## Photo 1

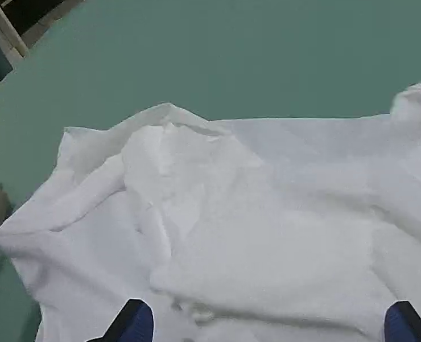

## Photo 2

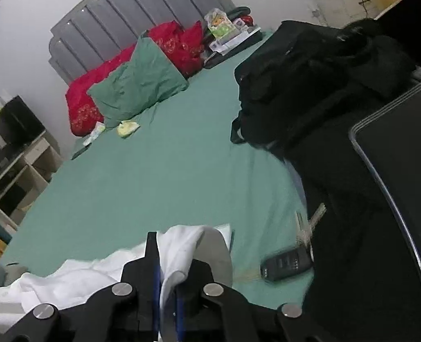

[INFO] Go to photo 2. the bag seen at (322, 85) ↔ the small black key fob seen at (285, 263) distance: 22.5 cm
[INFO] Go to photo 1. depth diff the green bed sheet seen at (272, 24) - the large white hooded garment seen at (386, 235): 22.0 cm
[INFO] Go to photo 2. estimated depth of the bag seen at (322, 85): 29.8 cm
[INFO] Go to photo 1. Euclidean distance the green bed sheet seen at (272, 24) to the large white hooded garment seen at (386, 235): 30.2 cm
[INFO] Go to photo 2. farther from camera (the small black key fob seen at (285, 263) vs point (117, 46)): point (117, 46)
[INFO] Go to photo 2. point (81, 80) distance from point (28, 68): 65.1 cm
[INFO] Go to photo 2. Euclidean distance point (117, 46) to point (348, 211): 189.5 cm
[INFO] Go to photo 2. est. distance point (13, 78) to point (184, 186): 218.6 cm
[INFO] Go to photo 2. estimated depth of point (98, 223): 59.3 cm
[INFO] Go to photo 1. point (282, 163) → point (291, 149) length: 1.3 cm
